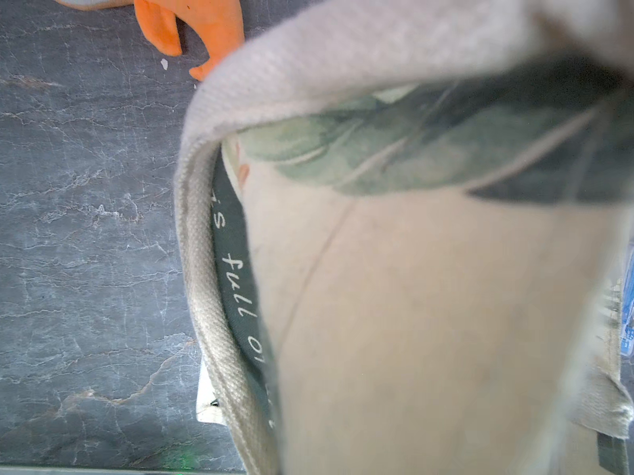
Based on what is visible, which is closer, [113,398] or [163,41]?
[163,41]

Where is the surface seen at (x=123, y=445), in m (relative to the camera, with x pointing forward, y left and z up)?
(0.282, 0.188, -0.191)

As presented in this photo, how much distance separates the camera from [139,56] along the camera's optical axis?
0.274 m

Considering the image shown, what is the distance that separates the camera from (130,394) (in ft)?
0.925

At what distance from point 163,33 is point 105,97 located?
8.3 centimetres

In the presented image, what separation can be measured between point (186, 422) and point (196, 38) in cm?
37.2

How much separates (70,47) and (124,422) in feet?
1.129

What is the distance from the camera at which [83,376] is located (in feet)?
0.907

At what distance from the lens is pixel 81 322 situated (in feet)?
0.903

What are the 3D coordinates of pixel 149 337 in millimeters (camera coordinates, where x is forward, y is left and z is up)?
(283, 166, -93)

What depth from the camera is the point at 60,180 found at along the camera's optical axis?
269mm

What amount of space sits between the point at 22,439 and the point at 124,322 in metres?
0.125

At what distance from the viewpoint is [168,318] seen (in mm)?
285

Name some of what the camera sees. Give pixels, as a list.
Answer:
- cloth (431, 308)

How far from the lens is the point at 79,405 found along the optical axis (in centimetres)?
27.7

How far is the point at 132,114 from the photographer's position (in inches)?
10.83
